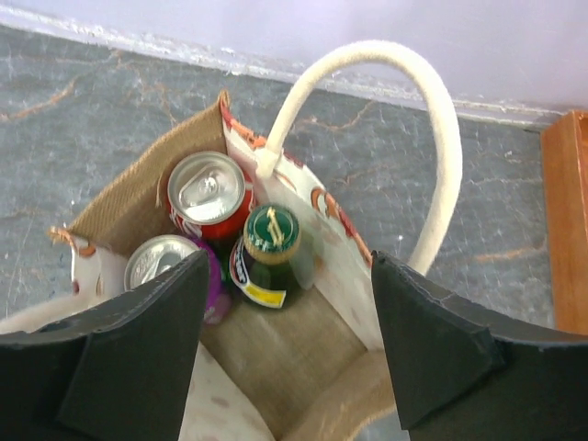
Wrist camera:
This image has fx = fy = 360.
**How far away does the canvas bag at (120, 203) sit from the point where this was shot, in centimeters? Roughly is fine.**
Close to 22 centimeters.

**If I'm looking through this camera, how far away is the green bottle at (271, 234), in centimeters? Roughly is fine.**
It's roughly 17 centimeters from the lens.

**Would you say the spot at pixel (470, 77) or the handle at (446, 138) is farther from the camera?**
Probably the spot at pixel (470, 77).

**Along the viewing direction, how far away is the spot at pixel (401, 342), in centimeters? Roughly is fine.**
It's 11 centimeters away.

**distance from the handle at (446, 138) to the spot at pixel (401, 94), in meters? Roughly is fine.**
I'd say 0.30 meters.

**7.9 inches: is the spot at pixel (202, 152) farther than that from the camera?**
yes

